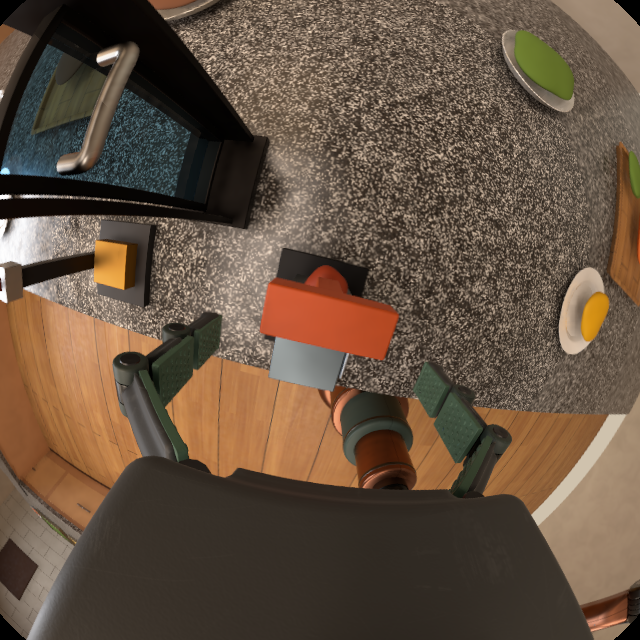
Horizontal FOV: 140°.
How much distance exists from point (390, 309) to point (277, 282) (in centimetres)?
7.9

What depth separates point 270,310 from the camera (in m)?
0.17

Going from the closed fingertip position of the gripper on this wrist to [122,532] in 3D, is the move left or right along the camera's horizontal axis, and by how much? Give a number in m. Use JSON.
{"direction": "left", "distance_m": 0.031}

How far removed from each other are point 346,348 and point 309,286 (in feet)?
0.17

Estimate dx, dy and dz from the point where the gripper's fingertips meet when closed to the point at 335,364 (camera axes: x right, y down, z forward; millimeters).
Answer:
(17, 33, 161)

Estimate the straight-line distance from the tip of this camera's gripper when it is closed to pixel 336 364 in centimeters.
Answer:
16.5

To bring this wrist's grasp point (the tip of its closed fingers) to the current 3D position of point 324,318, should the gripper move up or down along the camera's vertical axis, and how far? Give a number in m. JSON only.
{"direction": "up", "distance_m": 0.025}

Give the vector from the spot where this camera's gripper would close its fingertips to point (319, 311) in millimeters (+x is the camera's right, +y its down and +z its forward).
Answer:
(-3, -29, 1)

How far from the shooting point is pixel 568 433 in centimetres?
194.2

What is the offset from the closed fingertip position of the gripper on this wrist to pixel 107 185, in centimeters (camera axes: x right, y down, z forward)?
(-20.7, -15.3, 0.1)

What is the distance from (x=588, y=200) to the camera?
1.399 ft

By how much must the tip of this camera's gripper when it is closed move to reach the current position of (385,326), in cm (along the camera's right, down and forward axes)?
(4.2, -1.9, 0.4)

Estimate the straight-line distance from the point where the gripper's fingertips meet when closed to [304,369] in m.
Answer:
0.17

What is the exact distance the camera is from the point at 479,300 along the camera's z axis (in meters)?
0.53

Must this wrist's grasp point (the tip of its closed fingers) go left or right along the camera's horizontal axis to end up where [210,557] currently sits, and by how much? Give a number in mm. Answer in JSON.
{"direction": "left", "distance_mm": 17}

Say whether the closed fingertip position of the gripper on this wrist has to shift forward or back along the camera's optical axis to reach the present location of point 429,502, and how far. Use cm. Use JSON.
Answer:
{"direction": "back", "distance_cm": 12.6}

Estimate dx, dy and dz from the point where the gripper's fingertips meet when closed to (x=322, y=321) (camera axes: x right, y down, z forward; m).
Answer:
(-0.001, -0.023, 0.003)

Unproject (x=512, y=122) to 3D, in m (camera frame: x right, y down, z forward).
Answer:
(0.474, -0.486, 0.387)

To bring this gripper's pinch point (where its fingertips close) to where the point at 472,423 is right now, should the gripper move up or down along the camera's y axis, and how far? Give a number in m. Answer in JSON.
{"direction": "down", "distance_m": 0.027}

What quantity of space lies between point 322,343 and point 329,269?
130mm
